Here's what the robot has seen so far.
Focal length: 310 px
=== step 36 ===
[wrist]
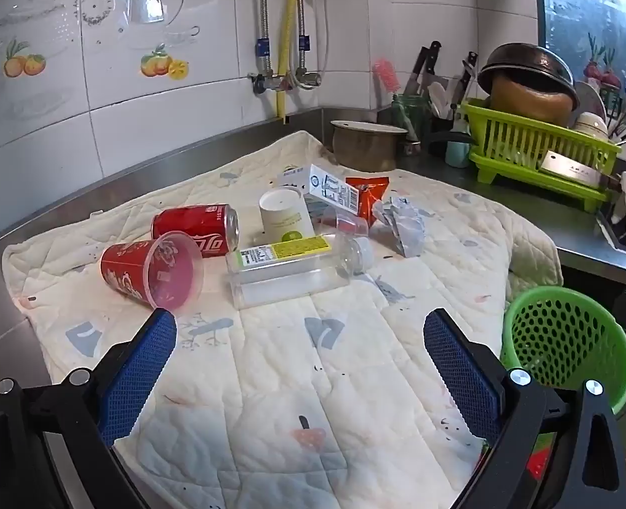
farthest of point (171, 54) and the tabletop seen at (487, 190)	The tabletop seen at (487, 190)
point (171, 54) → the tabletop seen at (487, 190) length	68.5 cm
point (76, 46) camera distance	25.0 cm
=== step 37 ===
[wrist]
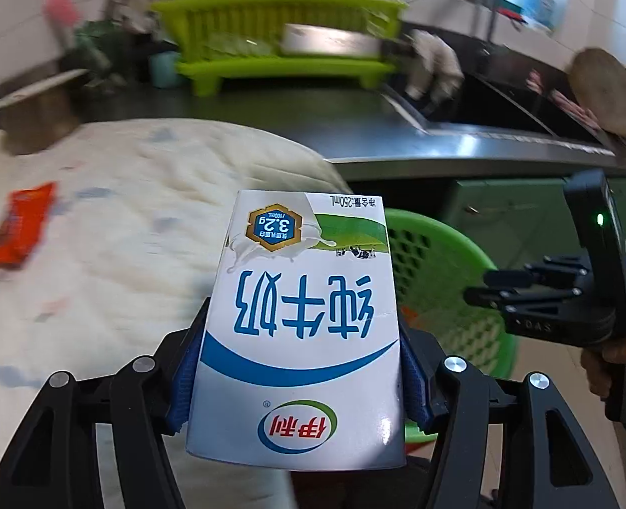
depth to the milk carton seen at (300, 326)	10.2 cm
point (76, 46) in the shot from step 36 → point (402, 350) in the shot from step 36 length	54.4 cm
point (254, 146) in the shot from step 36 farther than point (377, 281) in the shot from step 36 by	25.9 cm
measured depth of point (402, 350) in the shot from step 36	27.4 cm
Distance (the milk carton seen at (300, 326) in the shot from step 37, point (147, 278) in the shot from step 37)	15.6 cm
